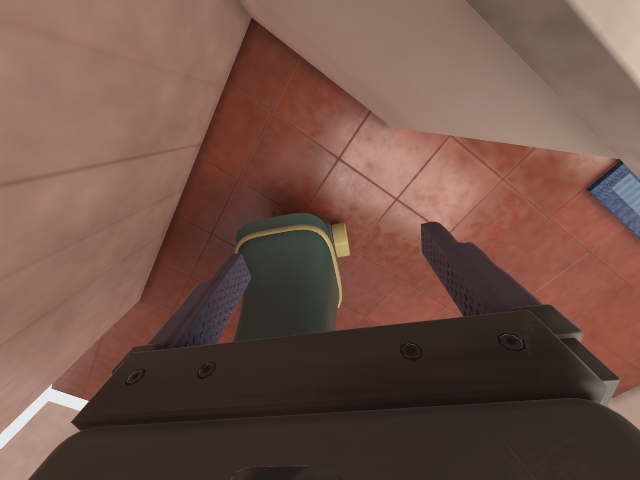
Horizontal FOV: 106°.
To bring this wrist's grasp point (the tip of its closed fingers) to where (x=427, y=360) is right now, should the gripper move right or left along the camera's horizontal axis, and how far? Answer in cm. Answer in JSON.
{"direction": "right", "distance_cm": 1.7}

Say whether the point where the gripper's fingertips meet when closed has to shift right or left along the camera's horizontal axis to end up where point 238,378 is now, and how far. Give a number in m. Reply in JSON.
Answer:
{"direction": "left", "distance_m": 0.025}

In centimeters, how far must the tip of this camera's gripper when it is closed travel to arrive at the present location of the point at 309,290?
57.5

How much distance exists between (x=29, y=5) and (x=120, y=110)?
21.8 cm

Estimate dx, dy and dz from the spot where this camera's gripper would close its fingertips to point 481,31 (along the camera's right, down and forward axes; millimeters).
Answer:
(108, -156, 19)

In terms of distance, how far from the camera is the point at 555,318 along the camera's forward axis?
2.62 inches

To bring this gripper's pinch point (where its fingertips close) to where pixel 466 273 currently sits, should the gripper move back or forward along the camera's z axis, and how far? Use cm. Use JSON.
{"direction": "back", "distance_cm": 5.9}

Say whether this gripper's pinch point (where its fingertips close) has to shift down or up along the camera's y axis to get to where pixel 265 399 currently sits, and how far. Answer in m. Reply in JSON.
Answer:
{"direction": "down", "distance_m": 0.026}

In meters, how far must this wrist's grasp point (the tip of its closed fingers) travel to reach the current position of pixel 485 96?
0.245

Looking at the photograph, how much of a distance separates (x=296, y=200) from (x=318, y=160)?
191 mm

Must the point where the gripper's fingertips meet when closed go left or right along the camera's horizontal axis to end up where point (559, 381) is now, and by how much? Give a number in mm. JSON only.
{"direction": "right", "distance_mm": 37}

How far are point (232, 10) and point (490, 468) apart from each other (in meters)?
0.943

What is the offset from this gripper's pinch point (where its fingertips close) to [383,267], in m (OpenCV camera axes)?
(0.304, 0.126, 1.028)

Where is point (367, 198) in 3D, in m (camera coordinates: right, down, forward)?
(0.202, -0.176, 1.028)

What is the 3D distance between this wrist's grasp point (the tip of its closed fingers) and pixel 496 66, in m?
0.205

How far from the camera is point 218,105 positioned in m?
0.887

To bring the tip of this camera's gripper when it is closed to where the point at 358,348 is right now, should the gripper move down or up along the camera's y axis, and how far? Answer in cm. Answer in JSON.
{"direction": "down", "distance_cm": 1.8}

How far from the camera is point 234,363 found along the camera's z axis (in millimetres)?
62

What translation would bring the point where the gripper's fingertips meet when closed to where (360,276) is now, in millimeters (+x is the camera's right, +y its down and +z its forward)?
(196, 174, 1056)

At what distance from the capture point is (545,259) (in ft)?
3.722
